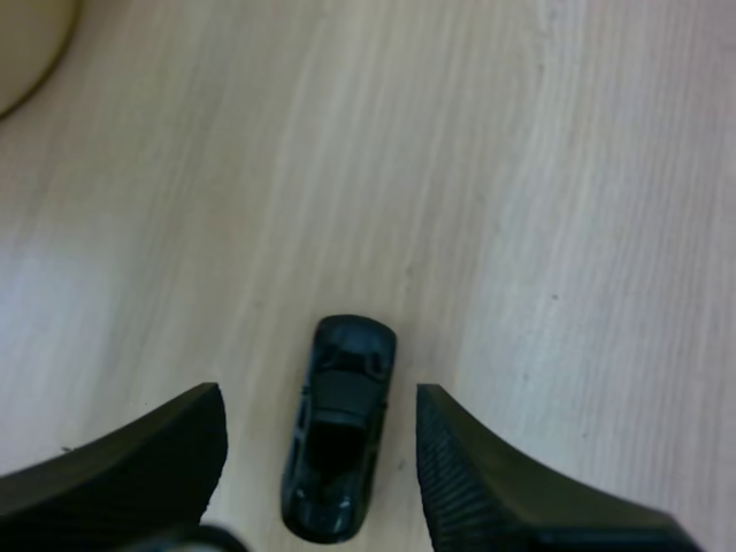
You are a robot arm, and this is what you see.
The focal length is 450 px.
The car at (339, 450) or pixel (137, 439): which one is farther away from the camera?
The car at (339, 450)
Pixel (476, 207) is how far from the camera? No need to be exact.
6 in
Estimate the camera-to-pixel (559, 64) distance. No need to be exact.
7 in
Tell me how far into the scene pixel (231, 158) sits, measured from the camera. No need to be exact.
6 in
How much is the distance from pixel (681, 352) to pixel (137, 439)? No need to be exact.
7 in
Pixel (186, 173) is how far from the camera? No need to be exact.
6 in
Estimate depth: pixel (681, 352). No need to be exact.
6 in
